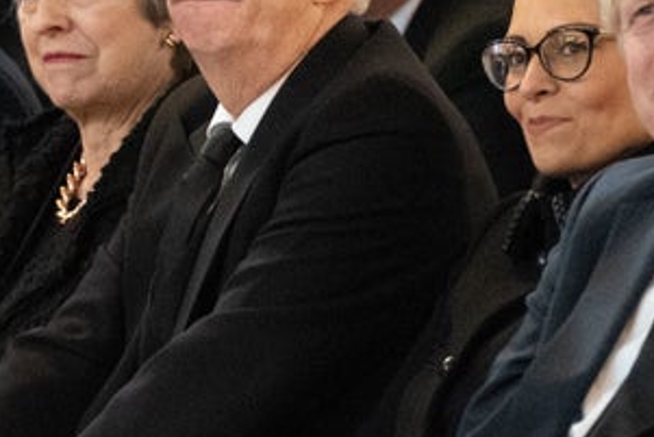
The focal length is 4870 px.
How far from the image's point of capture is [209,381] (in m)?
6.16

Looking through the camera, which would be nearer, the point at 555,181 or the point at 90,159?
the point at 555,181

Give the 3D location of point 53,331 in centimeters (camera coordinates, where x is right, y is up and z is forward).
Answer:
(-39, -16, 690)

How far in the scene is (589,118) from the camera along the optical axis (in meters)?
6.14

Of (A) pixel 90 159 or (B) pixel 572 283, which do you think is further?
(A) pixel 90 159

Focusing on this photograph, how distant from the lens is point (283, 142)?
6414 millimetres

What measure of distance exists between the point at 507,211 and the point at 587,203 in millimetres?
514

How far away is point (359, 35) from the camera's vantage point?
660cm

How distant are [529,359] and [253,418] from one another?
2.08 ft

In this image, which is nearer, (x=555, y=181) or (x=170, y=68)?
(x=555, y=181)

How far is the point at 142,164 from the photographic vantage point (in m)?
6.97

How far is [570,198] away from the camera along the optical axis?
617 cm

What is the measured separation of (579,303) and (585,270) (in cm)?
9

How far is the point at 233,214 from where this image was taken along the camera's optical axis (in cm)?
643

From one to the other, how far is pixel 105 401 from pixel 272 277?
59 cm

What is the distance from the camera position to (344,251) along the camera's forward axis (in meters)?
6.23

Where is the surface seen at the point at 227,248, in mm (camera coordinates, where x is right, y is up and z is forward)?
(-133, -40, 6455)

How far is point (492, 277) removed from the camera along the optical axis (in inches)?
242

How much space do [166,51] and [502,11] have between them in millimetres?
867

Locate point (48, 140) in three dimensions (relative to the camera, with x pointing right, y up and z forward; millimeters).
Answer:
(-425, 119, 7425)

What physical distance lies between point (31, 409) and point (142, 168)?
1.32 feet
